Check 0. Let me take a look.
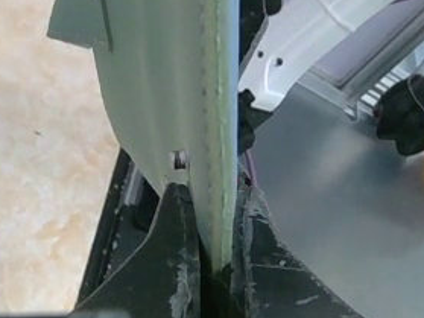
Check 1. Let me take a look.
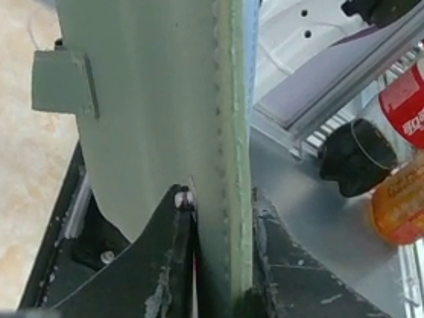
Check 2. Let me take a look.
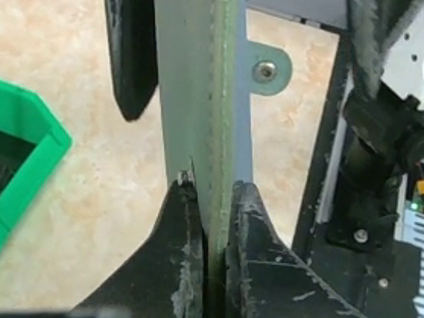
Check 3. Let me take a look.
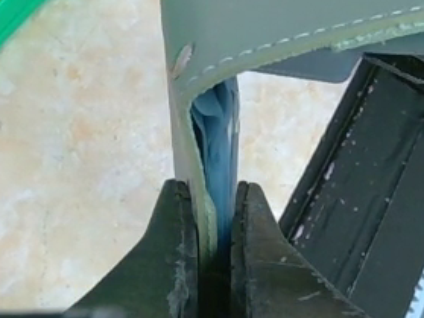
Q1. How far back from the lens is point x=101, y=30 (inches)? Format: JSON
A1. {"estimate_in": 21.6}

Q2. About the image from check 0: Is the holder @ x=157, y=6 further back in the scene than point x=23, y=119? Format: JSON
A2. {"estimate": false}

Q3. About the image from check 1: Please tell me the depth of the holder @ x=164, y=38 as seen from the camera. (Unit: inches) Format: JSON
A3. {"estimate_in": 4.9}

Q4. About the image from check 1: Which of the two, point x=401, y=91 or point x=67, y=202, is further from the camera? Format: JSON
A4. {"estimate": "point x=401, y=91"}

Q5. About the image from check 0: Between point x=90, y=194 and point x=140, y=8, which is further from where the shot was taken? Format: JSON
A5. {"estimate": "point x=90, y=194"}

